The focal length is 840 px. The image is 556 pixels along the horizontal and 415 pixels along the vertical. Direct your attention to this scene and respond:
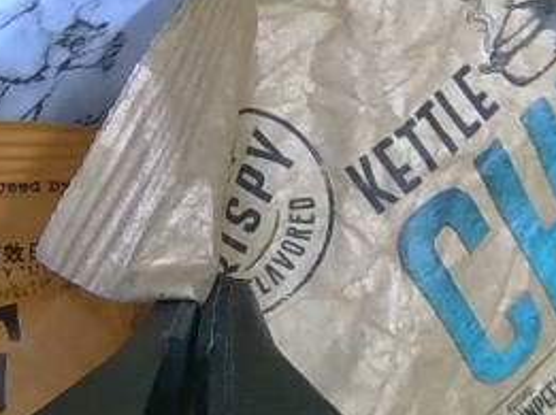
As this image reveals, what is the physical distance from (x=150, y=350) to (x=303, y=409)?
0.087 feet

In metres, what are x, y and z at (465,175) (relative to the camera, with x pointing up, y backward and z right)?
(0.007, -0.183, 0.041)

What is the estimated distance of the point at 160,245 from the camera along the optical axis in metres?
0.14

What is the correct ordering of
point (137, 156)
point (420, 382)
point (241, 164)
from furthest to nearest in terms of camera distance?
point (420, 382) > point (241, 164) > point (137, 156)

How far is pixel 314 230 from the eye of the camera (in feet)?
0.57

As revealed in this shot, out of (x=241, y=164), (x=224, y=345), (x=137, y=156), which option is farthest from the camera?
(x=241, y=164)

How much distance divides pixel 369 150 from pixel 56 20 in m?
0.07

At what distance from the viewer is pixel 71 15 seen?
0.16 m

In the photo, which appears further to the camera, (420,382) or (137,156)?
(420,382)

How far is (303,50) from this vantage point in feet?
0.55

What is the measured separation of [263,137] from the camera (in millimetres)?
164

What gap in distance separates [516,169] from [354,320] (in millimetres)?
50

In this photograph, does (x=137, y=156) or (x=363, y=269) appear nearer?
(x=137, y=156)

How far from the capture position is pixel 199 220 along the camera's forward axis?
0.14 metres

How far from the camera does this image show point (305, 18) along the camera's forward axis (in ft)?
0.54

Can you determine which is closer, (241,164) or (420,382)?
(241,164)

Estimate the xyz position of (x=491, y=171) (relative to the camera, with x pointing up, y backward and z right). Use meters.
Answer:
(0.008, -0.185, 0.047)

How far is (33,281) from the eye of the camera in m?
0.16

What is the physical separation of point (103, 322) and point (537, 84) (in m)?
0.11

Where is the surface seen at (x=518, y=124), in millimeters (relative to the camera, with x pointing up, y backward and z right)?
(18, -185, 53)

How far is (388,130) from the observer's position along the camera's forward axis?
0.17 metres
